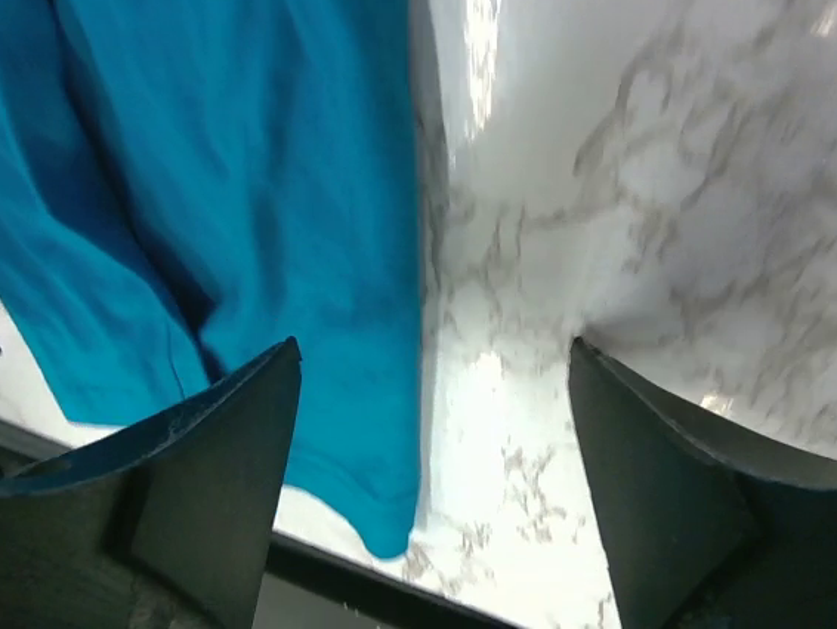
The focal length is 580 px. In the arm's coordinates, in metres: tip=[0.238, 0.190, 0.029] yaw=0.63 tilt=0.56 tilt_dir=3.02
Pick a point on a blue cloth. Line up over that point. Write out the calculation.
Blue cloth: at (195, 163)
Spot straight below the gripper: (459, 321)
Gap right in the image ≈ -0.080 m
Gap up in the image ≈ 0.038 m
Image right, in the arm's axes = (cos(yaw), sin(yaw)) = (cos(0.63), sin(0.63)) = (0.808, 0.589)
Image up, in the arm's axes = (-sin(yaw), cos(yaw)) = (-0.589, 0.808)
Move = gap right × image right + gap up × image up = -0.080 × (0.808, 0.589) + 0.038 × (-0.589, 0.808) = (-0.087, -0.016) m
Target = tip + move = (0.238, 0.190) + (-0.087, -0.016) = (0.151, 0.174) m
Length of the move = √((-0.087)² + (-0.016)²) = 0.088 m
Lined up to begin with (within 0.02 m)? 0.088 ≥ 0.02, so no
